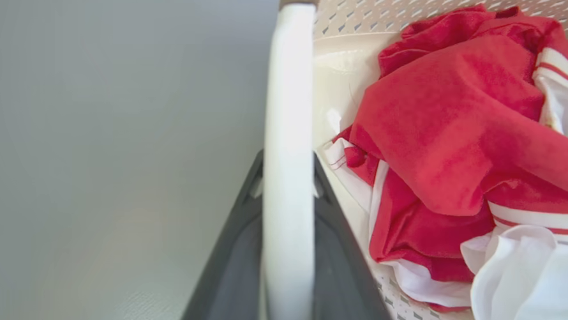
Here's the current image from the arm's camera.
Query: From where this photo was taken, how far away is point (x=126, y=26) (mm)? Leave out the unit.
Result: 275
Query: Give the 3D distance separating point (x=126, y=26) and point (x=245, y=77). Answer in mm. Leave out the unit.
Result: 119
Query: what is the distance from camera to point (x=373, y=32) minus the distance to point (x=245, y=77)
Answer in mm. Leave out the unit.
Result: -109
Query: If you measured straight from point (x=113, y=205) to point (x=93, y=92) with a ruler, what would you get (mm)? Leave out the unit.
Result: 103
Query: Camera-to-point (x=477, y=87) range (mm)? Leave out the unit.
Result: 158
